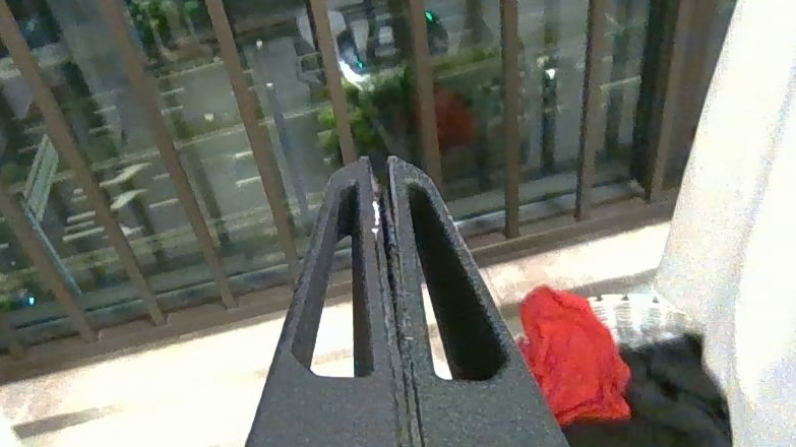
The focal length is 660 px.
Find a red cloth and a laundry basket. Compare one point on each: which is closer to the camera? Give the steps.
Red cloth: at (568, 345), depth ≈ 84.8 cm
Laundry basket: at (640, 320), depth ≈ 96.3 cm
Depths: 84.8 < 96.3
Answer: red cloth
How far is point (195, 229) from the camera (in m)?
1.055
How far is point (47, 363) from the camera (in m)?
1.158
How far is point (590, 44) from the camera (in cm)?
97.1
